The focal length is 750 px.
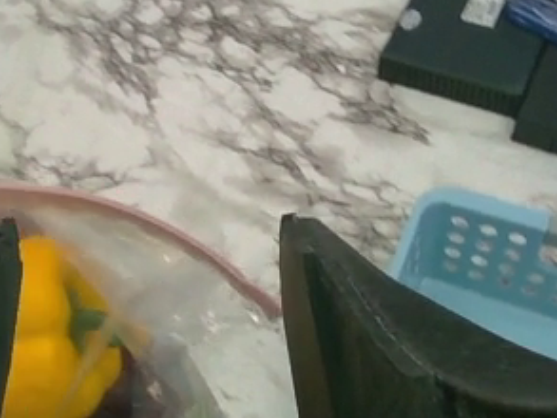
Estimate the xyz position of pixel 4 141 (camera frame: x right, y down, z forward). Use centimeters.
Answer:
(-21.3, -5.2, 55.7)

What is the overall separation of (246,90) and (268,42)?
0.168ft

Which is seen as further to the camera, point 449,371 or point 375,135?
point 375,135

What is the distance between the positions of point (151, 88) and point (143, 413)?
1.083 ft

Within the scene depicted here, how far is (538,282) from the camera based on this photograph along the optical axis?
431mm

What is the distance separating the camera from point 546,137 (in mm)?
506

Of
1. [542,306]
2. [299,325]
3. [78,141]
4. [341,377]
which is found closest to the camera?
[341,377]

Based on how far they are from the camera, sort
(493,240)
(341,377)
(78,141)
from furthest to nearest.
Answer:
(78,141) → (493,240) → (341,377)

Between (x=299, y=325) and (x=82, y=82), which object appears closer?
(x=299, y=325)

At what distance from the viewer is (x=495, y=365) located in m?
0.079

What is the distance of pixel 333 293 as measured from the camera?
4.18 inches

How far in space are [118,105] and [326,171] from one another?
17.1 cm

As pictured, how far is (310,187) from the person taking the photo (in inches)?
20.33

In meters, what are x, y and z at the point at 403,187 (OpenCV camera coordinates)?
(0.082, -0.015, 0.511)

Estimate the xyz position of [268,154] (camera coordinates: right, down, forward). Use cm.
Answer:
(-0.8, -3.9, 53.2)

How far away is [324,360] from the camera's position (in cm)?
11.3

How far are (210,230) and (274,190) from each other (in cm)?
5.3

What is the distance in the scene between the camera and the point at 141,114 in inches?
22.03

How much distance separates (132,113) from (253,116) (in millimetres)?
94

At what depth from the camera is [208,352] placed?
0.461 meters

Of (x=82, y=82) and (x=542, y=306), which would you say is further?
(x=82, y=82)

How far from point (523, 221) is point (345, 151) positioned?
0.160 meters

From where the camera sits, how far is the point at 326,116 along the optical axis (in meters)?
0.545
